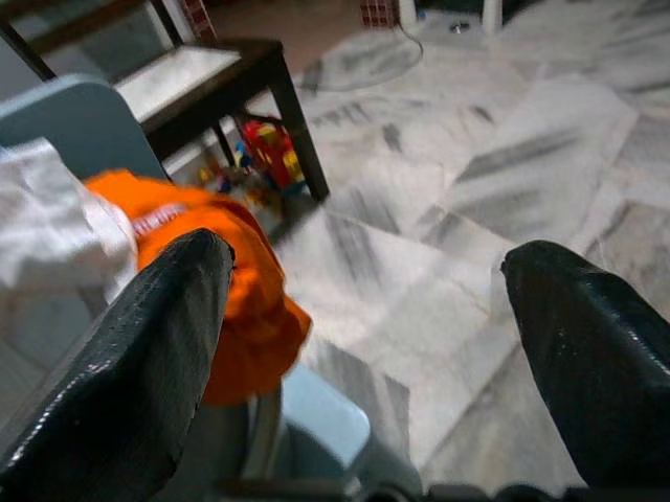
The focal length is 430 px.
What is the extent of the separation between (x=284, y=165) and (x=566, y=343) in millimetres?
1077

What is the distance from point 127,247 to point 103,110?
25.4 cm

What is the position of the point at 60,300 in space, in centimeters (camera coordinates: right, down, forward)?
(-13.6, 3.0, 20.2)

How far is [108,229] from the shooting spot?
234 mm

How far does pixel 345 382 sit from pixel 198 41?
0.885 metres

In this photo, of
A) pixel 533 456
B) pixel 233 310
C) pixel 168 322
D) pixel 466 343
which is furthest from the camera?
pixel 466 343

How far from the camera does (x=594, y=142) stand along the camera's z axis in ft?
3.395

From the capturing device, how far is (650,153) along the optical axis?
97.3cm

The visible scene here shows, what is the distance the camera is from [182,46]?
1031 millimetres

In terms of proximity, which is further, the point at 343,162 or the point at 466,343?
the point at 343,162

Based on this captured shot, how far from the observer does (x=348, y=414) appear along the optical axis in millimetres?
452

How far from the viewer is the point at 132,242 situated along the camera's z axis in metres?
0.233

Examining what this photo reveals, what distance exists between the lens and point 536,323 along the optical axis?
87mm

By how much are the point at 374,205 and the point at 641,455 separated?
102.1 cm

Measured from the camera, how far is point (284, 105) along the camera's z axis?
927 mm

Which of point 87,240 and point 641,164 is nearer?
point 87,240

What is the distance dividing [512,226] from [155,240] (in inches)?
33.59

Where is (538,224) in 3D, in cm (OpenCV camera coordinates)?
(44.7, -3.5, 91.9)

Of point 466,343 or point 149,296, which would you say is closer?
point 149,296

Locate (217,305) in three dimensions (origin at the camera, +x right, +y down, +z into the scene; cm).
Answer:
(-2.7, 1.5, 9.3)

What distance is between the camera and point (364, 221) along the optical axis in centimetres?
104.6

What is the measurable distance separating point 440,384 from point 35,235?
0.692 m

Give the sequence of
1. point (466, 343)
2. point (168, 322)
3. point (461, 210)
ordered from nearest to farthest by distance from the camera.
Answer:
1. point (168, 322)
2. point (466, 343)
3. point (461, 210)
